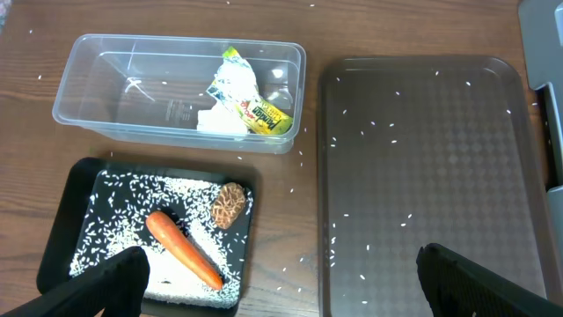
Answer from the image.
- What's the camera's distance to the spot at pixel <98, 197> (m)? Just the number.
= 0.424
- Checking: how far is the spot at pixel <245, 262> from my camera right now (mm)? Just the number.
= 387
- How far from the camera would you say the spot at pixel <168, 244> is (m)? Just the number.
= 0.377
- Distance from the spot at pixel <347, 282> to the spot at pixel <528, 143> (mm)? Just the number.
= 321
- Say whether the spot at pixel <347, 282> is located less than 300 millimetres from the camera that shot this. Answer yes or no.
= No
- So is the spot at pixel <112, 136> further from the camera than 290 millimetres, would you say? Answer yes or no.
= Yes
